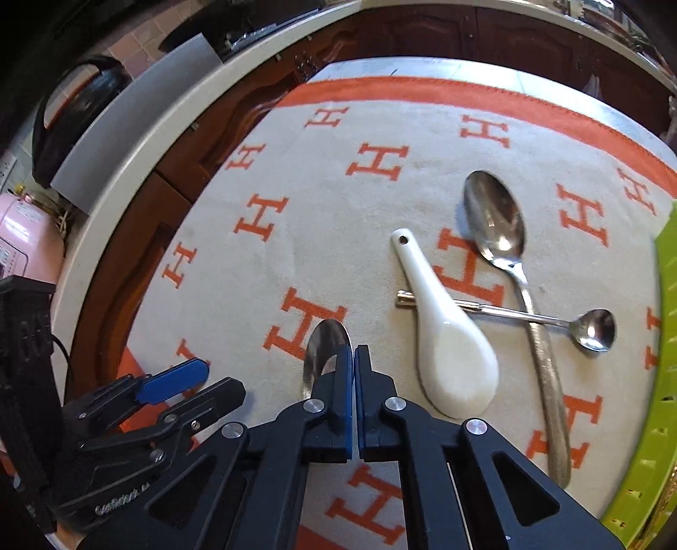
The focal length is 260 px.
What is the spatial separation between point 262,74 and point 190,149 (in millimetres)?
205

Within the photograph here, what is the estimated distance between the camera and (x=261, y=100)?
36.7cm

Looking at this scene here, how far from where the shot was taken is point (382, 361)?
13.4 cm

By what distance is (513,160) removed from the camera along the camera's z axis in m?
0.155

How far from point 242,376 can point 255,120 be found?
0.444 m

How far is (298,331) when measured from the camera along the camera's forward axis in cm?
15.4

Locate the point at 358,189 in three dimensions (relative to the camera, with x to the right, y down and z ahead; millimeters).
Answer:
(6, -75, 182)

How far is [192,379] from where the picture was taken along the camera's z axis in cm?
15.2

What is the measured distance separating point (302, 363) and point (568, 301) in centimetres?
16.2

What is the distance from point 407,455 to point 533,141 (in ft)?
0.805

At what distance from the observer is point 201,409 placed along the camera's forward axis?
0.350ft

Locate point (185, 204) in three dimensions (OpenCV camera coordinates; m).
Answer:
(-0.255, -0.134, 0.328)

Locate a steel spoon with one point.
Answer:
(326,356)

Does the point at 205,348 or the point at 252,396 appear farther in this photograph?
the point at 205,348

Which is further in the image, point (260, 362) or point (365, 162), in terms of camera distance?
point (365, 162)

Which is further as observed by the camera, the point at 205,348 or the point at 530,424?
the point at 205,348

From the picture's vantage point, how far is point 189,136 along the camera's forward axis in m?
0.282

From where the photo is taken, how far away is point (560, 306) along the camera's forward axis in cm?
11.2
